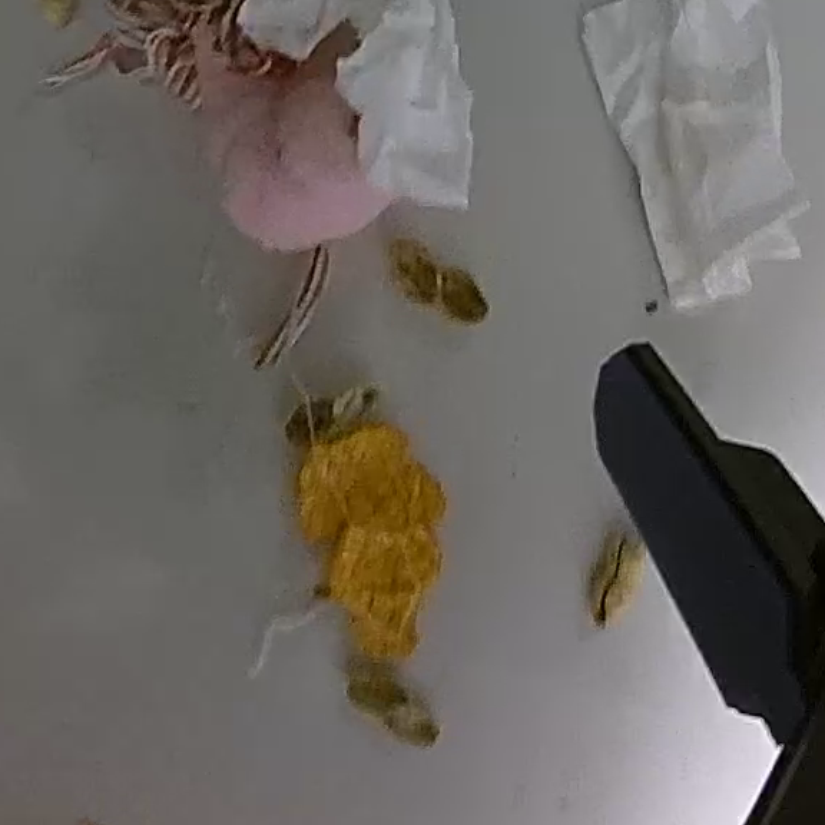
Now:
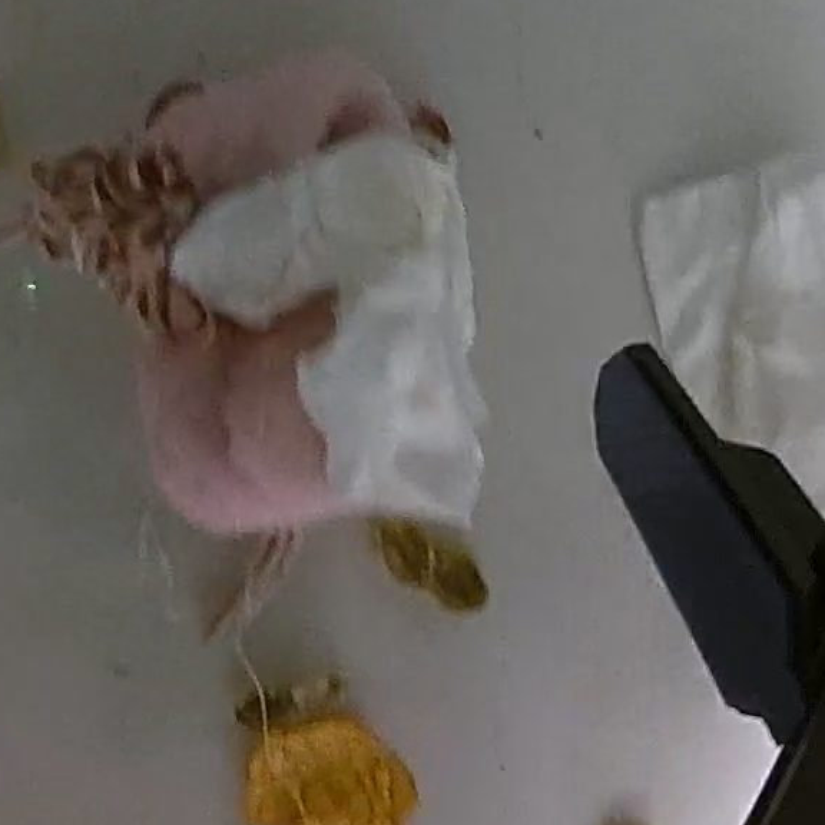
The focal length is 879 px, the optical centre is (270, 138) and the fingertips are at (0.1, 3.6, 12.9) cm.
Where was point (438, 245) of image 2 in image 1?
out of view
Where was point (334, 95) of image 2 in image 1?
out of view
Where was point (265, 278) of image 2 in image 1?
[307, 19]
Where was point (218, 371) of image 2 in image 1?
[272, 103]
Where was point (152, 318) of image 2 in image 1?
[215, 84]
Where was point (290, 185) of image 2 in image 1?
out of view
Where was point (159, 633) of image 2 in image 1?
[220, 368]
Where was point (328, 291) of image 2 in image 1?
[353, 24]
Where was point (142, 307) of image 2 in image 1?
[206, 78]
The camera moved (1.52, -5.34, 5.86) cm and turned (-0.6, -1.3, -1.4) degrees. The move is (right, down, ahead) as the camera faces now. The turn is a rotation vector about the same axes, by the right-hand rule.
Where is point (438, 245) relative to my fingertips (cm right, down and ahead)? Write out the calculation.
In image 1: out of view, so can't triangulate
Depth by eye: about 14.6 cm
Right of the camera = (x - centre x) * depth / focal length = (438 - 270) * 14.6 / 879 = 2.8 cm
Down from the camera = (y - centre y) * depth / focal length = (245 - 138) * 14.6 / 879 = 1.8 cm
Offset = (right, down, depth) - fingertips = (2.8, 1.8, 14.6) - (0.1, 3.6, 12.9) = (2.7, -1.8, 1.7) cm
Would the fingertips close on that exact spot? no
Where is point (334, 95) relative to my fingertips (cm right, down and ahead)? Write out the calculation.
In image 1: out of view, so can't triangulate
Depth by eye: about 18.3 cm
Right of the camera = (x - centre x) * depth / focal length = (334 - 270) * 18.3 / 879 = 1.3 cm
Down from the camera = (y - centre y) * depth / focal length = (95 - 138) * 18.3 / 879 = -0.9 cm
Offset = (right, down, depth) - fingertips = (1.3, -0.9, 18.3) - (0.1, 3.6, 12.9) = (1.2, -4.5, 5.4) cm
Would the fingertips close on that exact spot? no
